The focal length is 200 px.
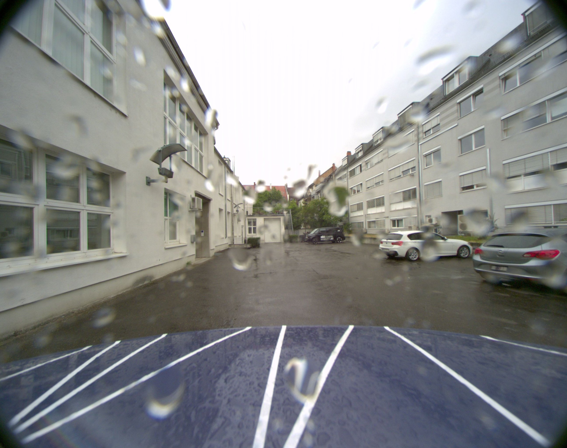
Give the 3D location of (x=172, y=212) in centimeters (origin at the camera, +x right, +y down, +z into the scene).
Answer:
(-485, -61, 864)

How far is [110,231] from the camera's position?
5086 millimetres

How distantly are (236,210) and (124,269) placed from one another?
17.7 meters

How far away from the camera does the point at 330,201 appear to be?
36324 mm

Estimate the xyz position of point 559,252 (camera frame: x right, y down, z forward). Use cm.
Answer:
(603, 57, 437)

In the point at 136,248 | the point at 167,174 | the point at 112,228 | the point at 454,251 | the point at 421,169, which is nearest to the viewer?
the point at 112,228

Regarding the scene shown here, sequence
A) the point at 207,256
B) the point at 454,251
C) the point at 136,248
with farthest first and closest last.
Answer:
the point at 207,256 > the point at 454,251 > the point at 136,248

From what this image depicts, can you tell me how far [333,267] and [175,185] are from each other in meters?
7.40

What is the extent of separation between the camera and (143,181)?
5953 mm

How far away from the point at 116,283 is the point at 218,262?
19.1 feet

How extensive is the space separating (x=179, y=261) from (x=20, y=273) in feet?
15.7

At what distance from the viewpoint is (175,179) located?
7861mm

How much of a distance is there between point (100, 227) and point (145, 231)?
1.04 metres

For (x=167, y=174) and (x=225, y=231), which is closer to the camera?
(x=167, y=174)

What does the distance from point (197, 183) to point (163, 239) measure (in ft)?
12.0

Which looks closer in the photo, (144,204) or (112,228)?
(112,228)

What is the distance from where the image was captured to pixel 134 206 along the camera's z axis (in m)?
5.60

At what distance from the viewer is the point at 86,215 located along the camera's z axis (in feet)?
14.7

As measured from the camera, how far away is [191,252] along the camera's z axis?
9.16 metres

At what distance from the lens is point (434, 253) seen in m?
9.45

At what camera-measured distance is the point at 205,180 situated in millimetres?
11218

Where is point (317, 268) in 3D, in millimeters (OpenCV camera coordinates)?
(1475, 1863, 8864)

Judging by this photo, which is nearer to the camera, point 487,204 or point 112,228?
point 112,228
